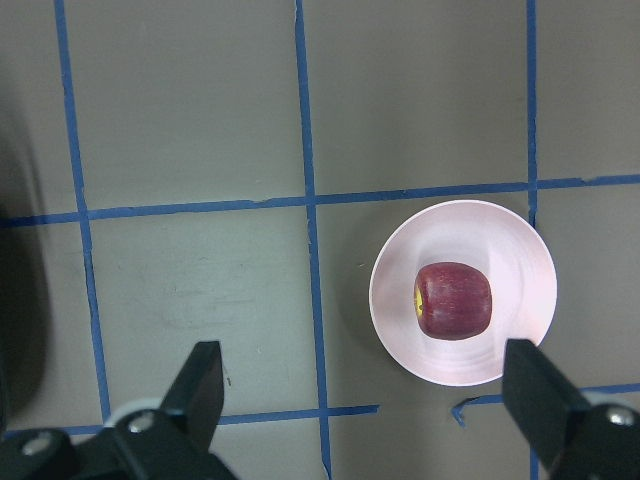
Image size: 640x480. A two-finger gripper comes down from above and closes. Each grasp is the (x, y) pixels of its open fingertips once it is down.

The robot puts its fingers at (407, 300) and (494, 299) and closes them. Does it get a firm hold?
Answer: Yes

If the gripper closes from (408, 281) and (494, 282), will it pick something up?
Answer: Yes

